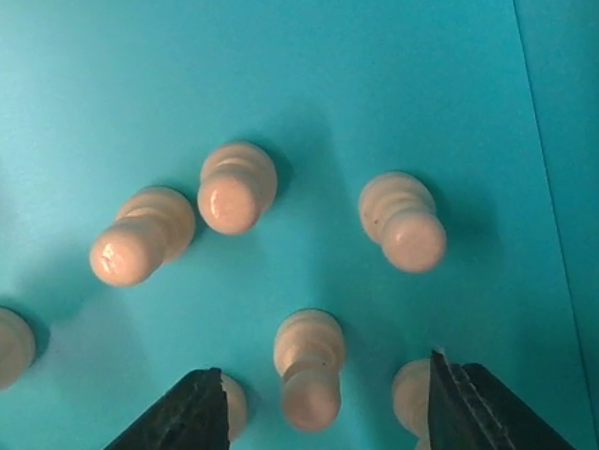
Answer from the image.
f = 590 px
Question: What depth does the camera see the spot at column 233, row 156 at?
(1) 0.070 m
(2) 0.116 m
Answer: (2)

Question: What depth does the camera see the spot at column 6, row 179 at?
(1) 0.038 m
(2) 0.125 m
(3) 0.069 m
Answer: (2)

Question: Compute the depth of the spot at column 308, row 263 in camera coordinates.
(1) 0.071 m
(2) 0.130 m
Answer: (2)

